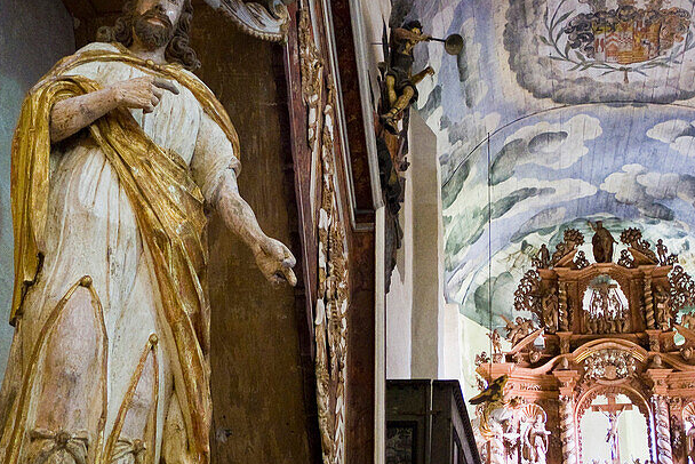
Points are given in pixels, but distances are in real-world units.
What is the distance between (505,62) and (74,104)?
10097 mm

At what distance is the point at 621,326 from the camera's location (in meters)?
15.2

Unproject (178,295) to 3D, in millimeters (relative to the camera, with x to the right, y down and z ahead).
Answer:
(-400, 152, 2364)

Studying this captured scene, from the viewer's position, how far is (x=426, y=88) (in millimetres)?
10649

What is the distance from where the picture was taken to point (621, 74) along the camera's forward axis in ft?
41.2

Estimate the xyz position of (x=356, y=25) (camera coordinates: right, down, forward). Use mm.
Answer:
(46, -1041, 4937)

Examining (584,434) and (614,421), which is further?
(584,434)

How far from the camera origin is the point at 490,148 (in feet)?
43.4

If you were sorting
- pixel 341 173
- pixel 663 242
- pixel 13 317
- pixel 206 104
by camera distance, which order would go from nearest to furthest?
pixel 13 317 < pixel 206 104 < pixel 341 173 < pixel 663 242

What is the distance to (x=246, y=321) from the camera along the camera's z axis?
10.7ft

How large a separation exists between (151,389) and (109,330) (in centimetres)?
17

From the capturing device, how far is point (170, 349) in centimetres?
235

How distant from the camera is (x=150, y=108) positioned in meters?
2.31

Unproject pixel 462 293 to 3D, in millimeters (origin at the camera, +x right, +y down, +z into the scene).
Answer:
(1944, 1034, 16336)

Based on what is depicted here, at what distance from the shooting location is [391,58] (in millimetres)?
7253

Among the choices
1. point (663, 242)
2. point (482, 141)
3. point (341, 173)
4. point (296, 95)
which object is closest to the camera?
point (296, 95)

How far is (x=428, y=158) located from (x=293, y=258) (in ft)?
26.9

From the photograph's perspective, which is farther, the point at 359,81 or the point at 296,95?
the point at 359,81

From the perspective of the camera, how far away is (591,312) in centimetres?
1549

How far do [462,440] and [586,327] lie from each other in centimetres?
912

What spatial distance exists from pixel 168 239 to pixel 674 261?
47.5 ft

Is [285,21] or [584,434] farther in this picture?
[584,434]

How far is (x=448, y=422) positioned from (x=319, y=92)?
10.4 ft
